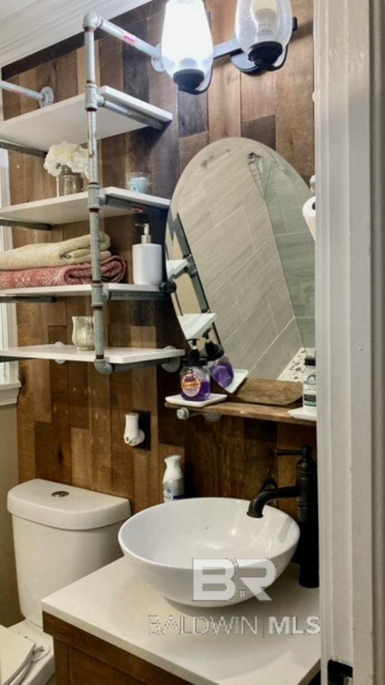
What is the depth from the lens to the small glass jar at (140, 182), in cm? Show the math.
Opposite edges: (126, 182), (150, 182)
Physical size across the view: about 7.1 cm
Apparent size = 150 - 126 = 24 px
Focal length: about 540 px
Depth = focal length * physical size / apparent size = 540 * 7.1 / 24 = 159.8 cm
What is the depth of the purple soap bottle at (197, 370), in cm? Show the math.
Opposite edges: (195, 346), (195, 401)
Physical size across the view: about 14.4 cm
Apparent size = 401 - 346 = 55 px
Depth = focal length * physical size / apparent size = 540 * 14.4 / 55 = 141.4 cm
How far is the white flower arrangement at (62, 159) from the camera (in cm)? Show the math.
Opposite edges: (44, 161), (88, 161)
Physical size across the view: about 13.2 cm
Apparent size = 88 - 44 = 44 px
Depth = focal length * physical size / apparent size = 540 * 13.2 / 44 = 162.0 cm
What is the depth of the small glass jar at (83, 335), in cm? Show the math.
Opposite edges: (83, 316), (83, 350)
Physical size across the view: about 10.2 cm
Apparent size = 350 - 316 = 34 px
Depth = focal length * physical size / apparent size = 540 * 10.2 / 34 = 162.0 cm
